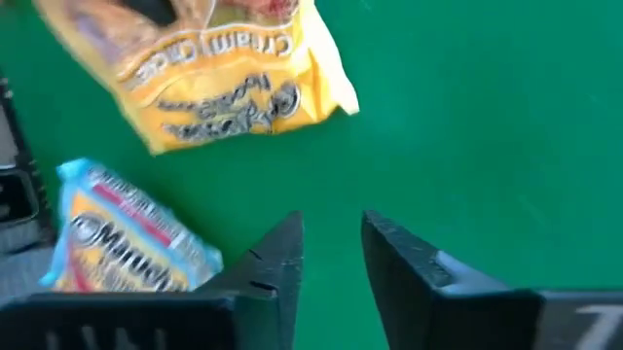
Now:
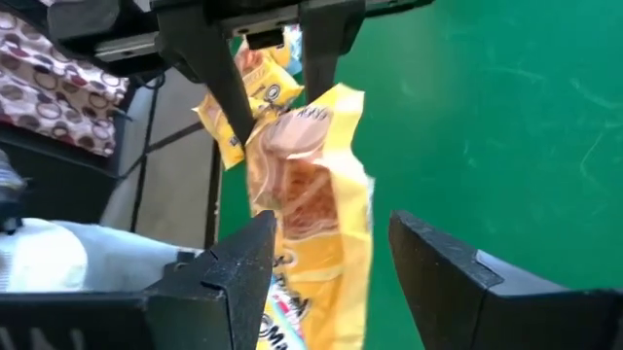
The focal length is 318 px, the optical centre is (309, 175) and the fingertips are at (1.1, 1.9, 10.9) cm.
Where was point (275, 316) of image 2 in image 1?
[105, 211]
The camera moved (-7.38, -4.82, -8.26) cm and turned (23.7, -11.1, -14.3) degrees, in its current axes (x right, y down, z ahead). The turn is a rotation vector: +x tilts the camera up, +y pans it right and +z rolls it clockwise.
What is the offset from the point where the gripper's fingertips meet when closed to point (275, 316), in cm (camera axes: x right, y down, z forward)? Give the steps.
Match in image 1: (105, 211)
Lens distortion: small
Corrected for the turn = (105, 211) rotated by (-23.7, 11.1, 14.3) degrees = (149, 299)
Shift in x = 149 - 275 = -126 px
Pixels from centre = 149 - 309 = -160 px
Depth = (focal length · move right - pixels from centre · move ahead) / shift = (318 · (-7.38) - (-160) · (-8.26)) / (-126) = (-2346.84 - 1321.6) / (-126) = -3668.44 / (-126) = 29.1 cm
Right of the camera = (x - centre x) · depth / focal length = (275 - 309) · 29.1 / 318 = -3.1 cm
Down from the camera = (y - centre y) · depth / focal length = (316 - 175) · 29.1 / 318 = 12.9 cm
Offset = (right, down, depth) - fingertips = (-3.1, 12.9, 29.1) - (1.1, 1.9, 10.9) = (-4.2, 11.0, 18.2) cm
Between the fingers? no
